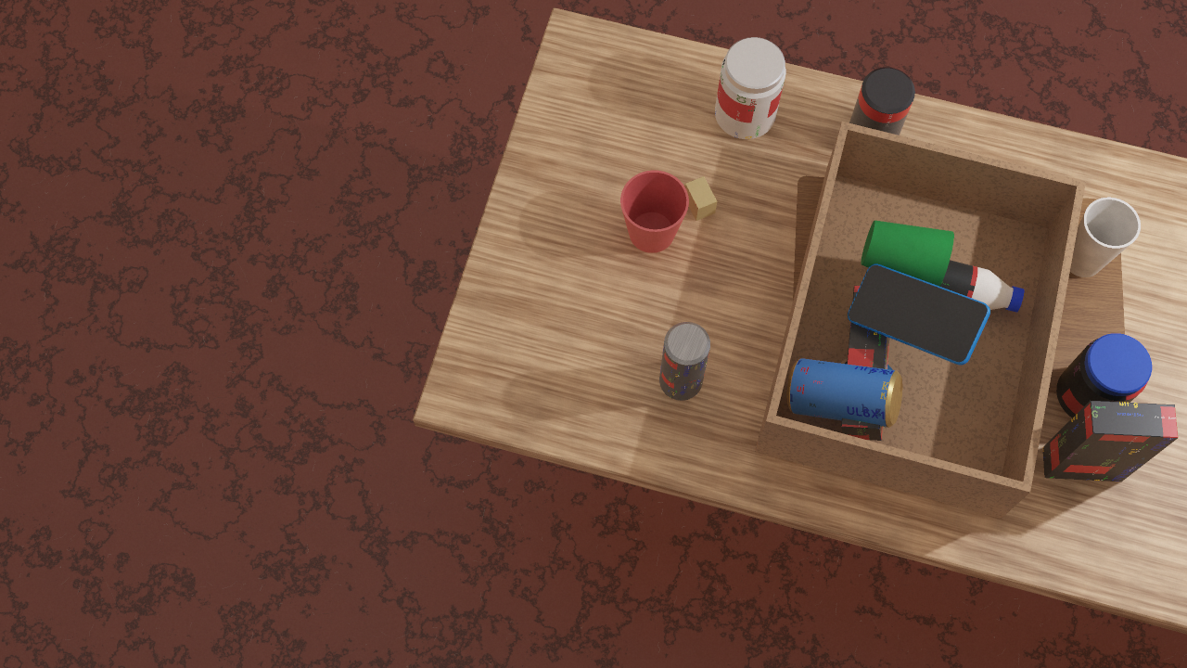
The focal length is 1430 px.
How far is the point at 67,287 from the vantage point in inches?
101.78

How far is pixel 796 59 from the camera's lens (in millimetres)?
2759

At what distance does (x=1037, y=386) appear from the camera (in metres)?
1.65

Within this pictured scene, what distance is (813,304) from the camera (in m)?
1.79

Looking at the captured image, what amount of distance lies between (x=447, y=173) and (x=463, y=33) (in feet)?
1.00

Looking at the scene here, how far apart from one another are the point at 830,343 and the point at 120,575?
4.305ft

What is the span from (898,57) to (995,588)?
1.03m

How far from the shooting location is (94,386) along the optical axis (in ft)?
8.26

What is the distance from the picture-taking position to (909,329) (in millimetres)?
1650

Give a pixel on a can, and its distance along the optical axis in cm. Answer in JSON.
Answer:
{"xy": [683, 360], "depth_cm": 162.4}

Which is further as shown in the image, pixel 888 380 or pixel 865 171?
pixel 865 171

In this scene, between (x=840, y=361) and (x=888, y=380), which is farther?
(x=840, y=361)

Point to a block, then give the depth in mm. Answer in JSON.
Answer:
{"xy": [700, 199], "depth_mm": 1807}

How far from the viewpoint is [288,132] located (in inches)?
106.34

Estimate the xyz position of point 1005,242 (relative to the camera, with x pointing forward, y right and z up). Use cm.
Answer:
(182.1, 52.5, 11.6)

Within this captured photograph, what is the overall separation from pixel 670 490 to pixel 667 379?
134mm

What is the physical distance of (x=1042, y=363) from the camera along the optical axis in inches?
64.88

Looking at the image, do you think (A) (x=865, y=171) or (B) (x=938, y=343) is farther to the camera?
(A) (x=865, y=171)

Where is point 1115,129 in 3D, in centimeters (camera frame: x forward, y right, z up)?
(270.4, 98.6, 38.7)
